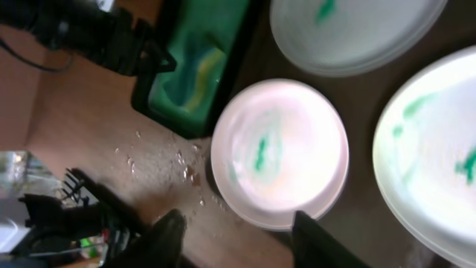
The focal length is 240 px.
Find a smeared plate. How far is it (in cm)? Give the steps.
Pixel: (279, 152)
Edge pixels: (279, 79), (279, 230)
Size in the image = 230 - 79 = 151 px
True size ≈ 19.2 cm
Depth = focal length * true size / size in the image = 240 * 19.2 / 151 = 30.5 cm
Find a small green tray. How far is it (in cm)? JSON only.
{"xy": [222, 22], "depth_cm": 39.6}
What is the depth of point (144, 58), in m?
0.296
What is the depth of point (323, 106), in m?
0.294
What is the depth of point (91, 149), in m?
0.579
